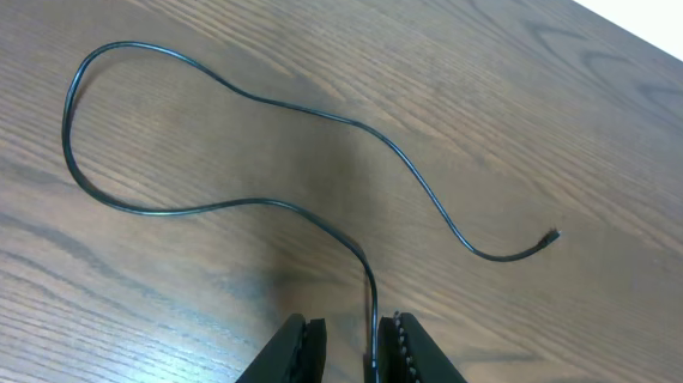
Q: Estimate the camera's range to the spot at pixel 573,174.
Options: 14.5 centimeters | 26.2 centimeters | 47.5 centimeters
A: 47.5 centimeters
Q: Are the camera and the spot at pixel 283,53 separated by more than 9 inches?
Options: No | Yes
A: Yes
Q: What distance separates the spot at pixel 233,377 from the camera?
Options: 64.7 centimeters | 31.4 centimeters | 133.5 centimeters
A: 31.4 centimeters
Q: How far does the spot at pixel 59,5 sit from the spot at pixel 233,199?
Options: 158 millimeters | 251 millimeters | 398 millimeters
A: 251 millimeters
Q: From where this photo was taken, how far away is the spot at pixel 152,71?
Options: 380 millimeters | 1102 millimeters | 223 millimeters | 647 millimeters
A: 380 millimeters
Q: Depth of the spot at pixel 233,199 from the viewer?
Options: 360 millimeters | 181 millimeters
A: 360 millimeters
